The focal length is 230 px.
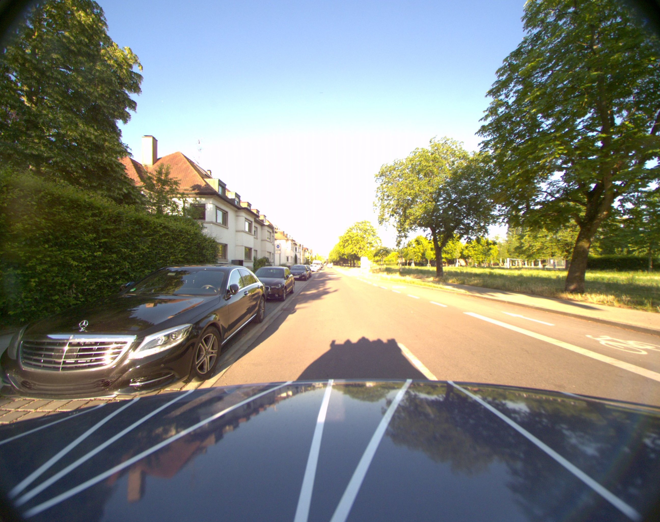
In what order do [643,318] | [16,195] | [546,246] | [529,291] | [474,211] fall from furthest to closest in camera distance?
1. [546,246]
2. [474,211]
3. [529,291]
4. [643,318]
5. [16,195]

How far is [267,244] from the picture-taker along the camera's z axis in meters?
33.0

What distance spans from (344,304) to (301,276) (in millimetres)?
11620

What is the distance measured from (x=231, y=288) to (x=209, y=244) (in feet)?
23.4

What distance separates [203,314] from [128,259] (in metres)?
5.11

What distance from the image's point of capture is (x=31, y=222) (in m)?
4.47

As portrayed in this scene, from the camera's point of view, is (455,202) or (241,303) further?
(455,202)

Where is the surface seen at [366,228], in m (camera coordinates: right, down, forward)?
(8.39, -8.42, 55.54)

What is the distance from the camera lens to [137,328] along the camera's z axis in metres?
2.73

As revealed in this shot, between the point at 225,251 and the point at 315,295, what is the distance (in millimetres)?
13185

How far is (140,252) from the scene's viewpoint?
22.9ft

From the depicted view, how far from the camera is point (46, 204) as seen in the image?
4666mm

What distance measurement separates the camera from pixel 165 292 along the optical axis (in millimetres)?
4750

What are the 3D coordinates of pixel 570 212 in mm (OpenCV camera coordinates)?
(10403, -2230, 10088)

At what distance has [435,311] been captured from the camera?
7.53 m

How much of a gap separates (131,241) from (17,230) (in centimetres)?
275

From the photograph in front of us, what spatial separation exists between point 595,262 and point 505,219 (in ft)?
136

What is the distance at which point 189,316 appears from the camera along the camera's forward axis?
3194 millimetres

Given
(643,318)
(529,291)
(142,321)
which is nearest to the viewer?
(142,321)

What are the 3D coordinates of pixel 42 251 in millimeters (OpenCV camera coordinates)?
(-5891, -240, 4729)

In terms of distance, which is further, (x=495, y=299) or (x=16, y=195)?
(x=495, y=299)

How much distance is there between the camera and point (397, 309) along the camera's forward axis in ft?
26.5

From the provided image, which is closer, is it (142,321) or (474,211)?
(142,321)
